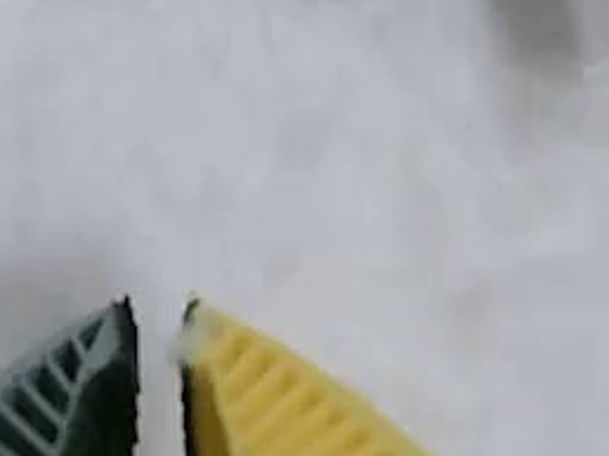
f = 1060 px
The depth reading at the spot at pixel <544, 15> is 157 mm.
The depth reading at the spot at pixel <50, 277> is 151 mm.
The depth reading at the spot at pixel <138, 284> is 152 mm.
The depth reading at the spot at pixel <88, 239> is 152 mm.
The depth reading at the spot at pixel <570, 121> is 156 mm.
